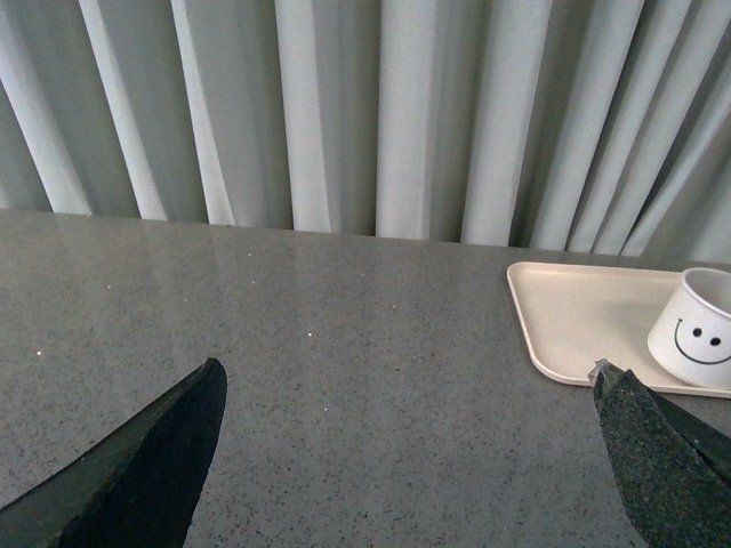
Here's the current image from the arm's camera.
What depth would a depth sensor at the camera report for point [689, 62], in inches? No need to be exact.
Answer:
20
What depth would a depth sensor at the camera report for point [435, 504], in inches? No need to be exact.
Answer:
13
What depth would a depth sensor at the camera report for point [16, 146], in inches? No need to be exact.
Answer:
28
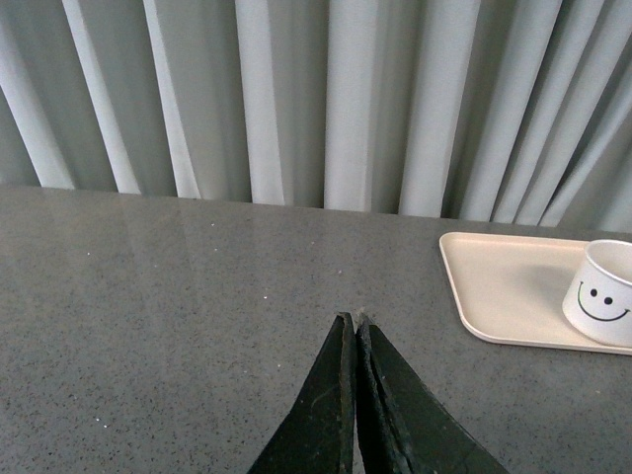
What depth would a depth sensor at the camera report for point [119, 26], in inches? No need to be exact.
Answer:
22
What depth would a depth sensor at the camera report for point [89, 351], in inches? No need to be exact.
Answer:
16
What depth would a depth sensor at the camera report for point [313, 275], in inches? No need to be exact.
Answer:
20
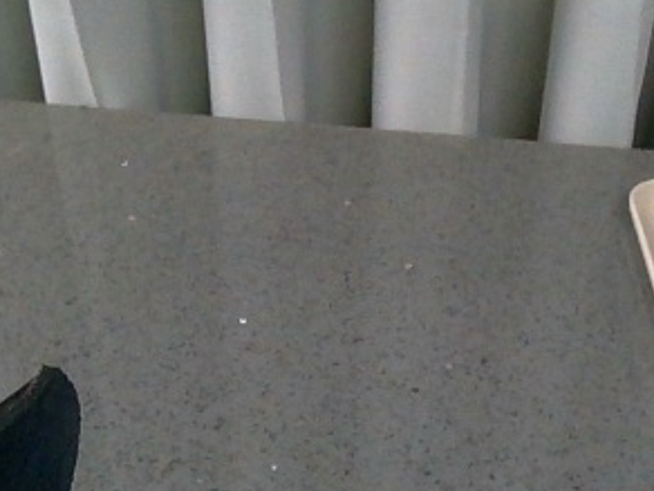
What depth would a depth sensor at the camera report for point [435, 346], in inches? No need to be exact.
Answer:
19
What depth would a depth sensor at the camera report for point [66, 223], in inches? No need to be exact.
Answer:
23
What depth would a depth sensor at the camera report for point [178, 377], in inches? No need to be exact.
Answer:
18
